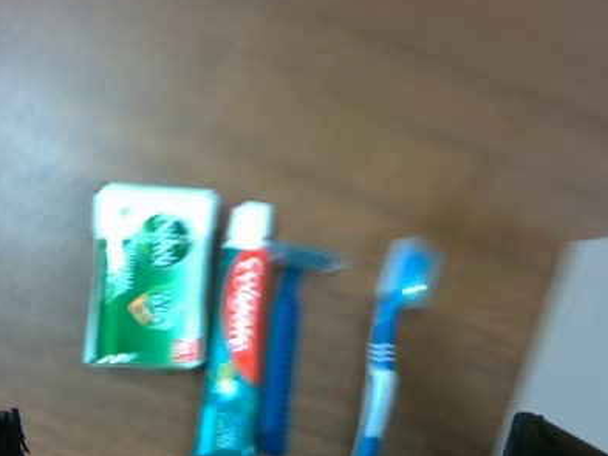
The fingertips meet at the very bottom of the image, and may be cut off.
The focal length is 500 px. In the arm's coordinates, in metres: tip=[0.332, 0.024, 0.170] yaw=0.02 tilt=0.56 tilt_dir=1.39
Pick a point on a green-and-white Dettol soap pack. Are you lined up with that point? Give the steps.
Green-and-white Dettol soap pack: pixel (153, 220)
Where the gripper would land: (226, 353)
Error right in the picture ~ -0.037 m
Error up in the picture ~ 0.067 m
Picture right, in the arm's axes = (cos(yaw), sin(yaw)) = (cos(0.02), sin(0.02)) = (1.000, 0.020)
Picture up, in the arm's axes = (-sin(yaw), cos(yaw)) = (-0.020, 1.000)
Move = error right * picture right + error up * picture up = -0.037 * (1.000, 0.020) + 0.067 * (-0.020, 1.000) = (-0.038, 0.066) m
New position = tip + move = (0.332, 0.024) + (-0.038, 0.066) = (0.294, 0.090) m
Length of the move = sqrt((-0.038)**2 + 0.066**2) = 0.076 m
Lined up (within 0.02 m)? 0.076 >= 0.02, so no
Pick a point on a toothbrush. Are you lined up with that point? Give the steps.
Toothbrush: pixel (409, 275)
Where the gripper would land: (226, 353)
Error right in the picture ~ 0.102 m
Error up in the picture ~ 0.042 m
Picture right, in the arm's axes = (cos(yaw), sin(yaw)) = (cos(0.02), sin(0.02)) = (1.000, 0.020)
Picture up, in the arm's axes = (-sin(yaw), cos(yaw)) = (-0.020, 1.000)
Move = error right * picture right + error up * picture up = 0.102 * (1.000, 0.020) + 0.042 * (-0.020, 1.000) = (0.101, 0.044) m
New position = tip + move = (0.332, 0.024) + (0.101, 0.044) = (0.433, 0.068) m
Length of the move = sqrt(0.101**2 + 0.044**2) = 0.110 m
Lined up (within 0.02 m)? 0.110 >= 0.02, so no
